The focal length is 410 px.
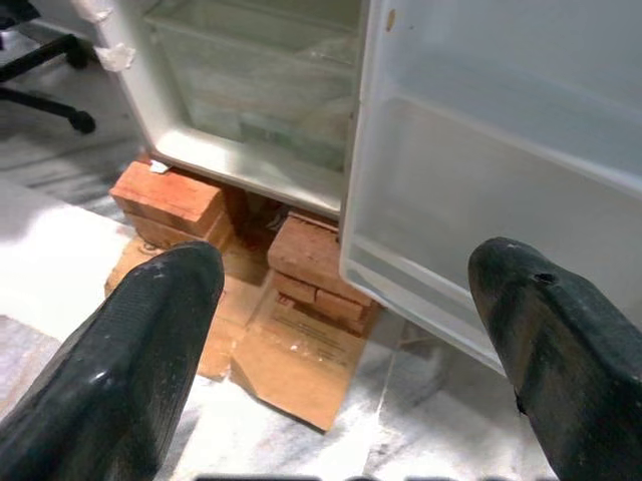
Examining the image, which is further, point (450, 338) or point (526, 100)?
point (450, 338)

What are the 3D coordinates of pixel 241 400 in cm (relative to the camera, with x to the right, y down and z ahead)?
(-15.6, 30.5, 77.1)

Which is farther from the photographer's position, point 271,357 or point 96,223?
point 96,223

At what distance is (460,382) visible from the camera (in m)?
0.789

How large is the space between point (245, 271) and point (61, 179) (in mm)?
561

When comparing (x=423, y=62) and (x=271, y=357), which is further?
(x=271, y=357)

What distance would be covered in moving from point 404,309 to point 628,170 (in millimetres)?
317

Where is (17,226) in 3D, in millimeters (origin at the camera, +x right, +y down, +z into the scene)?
(-731, -32, 964)

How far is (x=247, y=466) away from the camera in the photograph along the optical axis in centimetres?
71.3

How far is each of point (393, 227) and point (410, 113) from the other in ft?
0.503

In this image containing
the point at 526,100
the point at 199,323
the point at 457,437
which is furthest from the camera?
the point at 457,437

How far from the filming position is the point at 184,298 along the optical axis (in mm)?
75

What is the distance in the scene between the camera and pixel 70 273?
90.3 cm

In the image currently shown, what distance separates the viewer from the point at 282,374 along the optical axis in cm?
78.0

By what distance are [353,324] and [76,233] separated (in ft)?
2.244

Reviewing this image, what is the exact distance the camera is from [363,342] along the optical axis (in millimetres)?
826

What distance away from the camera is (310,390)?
76.3 centimetres

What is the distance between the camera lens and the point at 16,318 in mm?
851

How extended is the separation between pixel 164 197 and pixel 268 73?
0.325 meters

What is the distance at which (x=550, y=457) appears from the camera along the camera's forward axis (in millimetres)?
72

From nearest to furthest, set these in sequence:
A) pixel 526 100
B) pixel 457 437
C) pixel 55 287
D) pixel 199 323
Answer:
pixel 199 323 < pixel 526 100 < pixel 457 437 < pixel 55 287

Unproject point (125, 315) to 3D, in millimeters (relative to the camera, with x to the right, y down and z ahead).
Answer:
(-31, 12, 63)

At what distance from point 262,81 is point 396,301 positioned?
401 mm
